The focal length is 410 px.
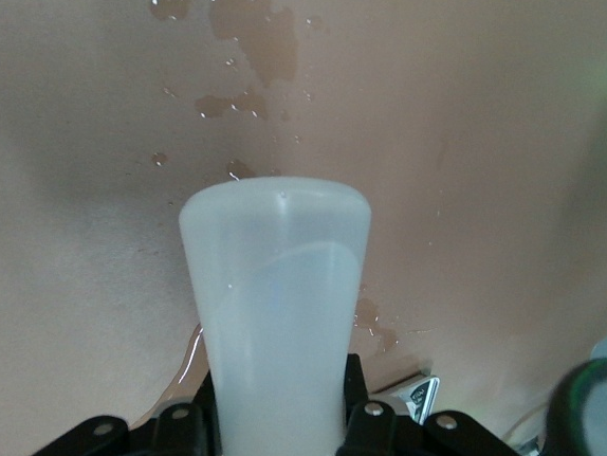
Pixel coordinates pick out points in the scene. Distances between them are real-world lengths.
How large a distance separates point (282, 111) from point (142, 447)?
0.753 feet

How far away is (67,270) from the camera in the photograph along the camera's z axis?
28.0cm

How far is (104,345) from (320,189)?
0.274 m

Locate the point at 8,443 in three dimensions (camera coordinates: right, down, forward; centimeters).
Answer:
(-23.3, 17.1, 33.0)

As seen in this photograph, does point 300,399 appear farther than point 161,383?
No

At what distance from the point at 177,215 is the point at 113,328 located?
0.106 metres

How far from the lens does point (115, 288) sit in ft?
0.993

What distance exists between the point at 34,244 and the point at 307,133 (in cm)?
19.7

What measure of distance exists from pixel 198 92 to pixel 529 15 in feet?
0.953

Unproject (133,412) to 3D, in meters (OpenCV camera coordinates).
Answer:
(-0.153, 0.166, 0.371)

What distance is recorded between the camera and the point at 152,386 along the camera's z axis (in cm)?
36.7

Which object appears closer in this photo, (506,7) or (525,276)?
(506,7)

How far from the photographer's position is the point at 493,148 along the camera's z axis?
0.407 metres

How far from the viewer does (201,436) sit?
10.9cm

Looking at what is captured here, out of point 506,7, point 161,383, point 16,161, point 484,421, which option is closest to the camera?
point 16,161

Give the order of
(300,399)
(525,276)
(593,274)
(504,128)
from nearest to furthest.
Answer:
(300,399), (504,128), (525,276), (593,274)

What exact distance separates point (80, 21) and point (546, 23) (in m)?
0.369

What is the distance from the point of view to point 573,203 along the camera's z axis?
0.531 m

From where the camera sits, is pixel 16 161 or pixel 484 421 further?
pixel 484 421

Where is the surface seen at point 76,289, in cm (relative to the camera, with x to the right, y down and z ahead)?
(-15.9, 4.3, 28.9)

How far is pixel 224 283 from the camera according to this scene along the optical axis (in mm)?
125

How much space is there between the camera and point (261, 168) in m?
0.305

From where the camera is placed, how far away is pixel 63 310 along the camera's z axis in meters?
0.294
